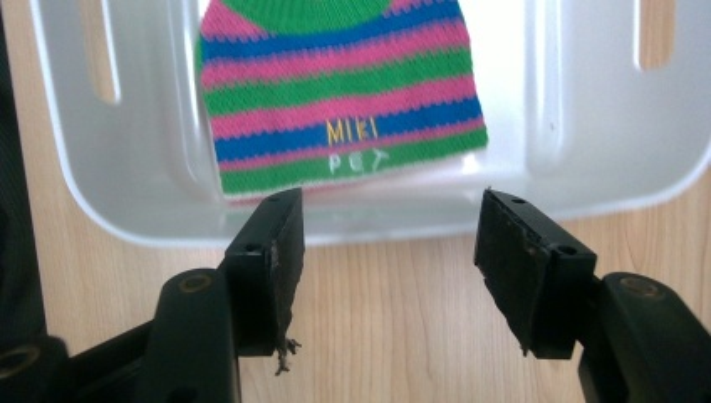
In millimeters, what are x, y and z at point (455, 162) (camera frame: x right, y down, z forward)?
(67, -26, 242)

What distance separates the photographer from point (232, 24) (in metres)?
0.209

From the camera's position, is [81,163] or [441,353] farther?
[441,353]

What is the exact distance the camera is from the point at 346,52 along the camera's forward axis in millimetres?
215

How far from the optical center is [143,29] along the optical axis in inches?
8.38

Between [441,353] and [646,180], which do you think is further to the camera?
[441,353]

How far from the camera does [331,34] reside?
213mm

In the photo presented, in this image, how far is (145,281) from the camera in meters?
0.240

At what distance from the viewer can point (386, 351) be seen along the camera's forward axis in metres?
0.256

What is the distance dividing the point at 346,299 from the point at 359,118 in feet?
0.399

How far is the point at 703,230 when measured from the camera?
0.263 m

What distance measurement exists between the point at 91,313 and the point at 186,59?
177mm

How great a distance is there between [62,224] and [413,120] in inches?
9.14

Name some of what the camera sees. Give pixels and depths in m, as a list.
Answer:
- sweater (341, 93): 0.216 m
- bin wall (126, 160): 0.176 m

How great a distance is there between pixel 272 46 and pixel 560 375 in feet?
0.990

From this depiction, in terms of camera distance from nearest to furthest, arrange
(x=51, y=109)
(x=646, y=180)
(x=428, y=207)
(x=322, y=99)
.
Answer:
(x=51, y=109), (x=646, y=180), (x=322, y=99), (x=428, y=207)

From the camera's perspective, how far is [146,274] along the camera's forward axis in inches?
9.42

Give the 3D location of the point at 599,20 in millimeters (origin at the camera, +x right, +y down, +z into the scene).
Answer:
(151, -111, 223)
